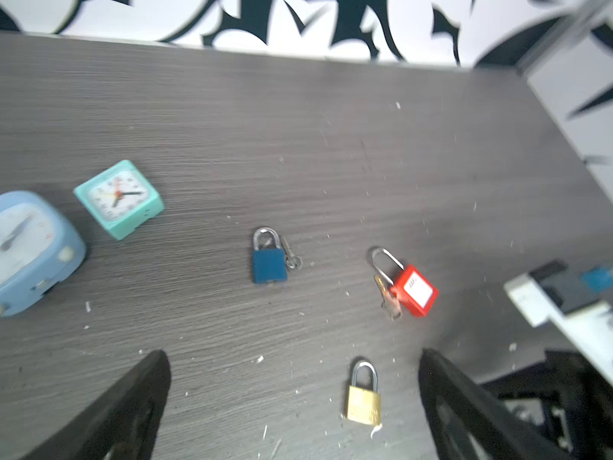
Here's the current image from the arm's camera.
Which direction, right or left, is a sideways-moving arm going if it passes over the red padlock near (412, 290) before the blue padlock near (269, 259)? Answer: left
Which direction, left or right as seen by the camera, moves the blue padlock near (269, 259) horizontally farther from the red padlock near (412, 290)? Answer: left
